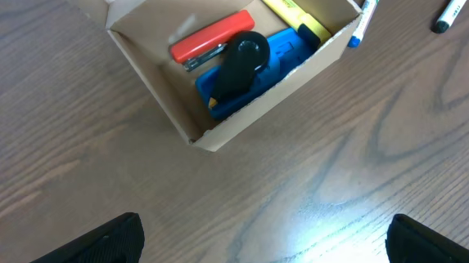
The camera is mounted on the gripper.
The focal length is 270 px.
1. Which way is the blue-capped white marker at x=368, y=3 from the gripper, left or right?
right
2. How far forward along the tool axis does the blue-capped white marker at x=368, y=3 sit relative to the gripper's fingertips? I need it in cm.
around 28.8 cm
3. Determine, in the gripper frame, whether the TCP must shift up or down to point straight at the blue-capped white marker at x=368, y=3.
up
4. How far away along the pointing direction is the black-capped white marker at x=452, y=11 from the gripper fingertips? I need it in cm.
around 27.5 cm
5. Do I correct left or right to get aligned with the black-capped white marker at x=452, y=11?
right
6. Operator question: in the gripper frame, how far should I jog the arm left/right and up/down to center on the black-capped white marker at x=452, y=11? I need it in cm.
22.6 cm right, 6.7 cm up
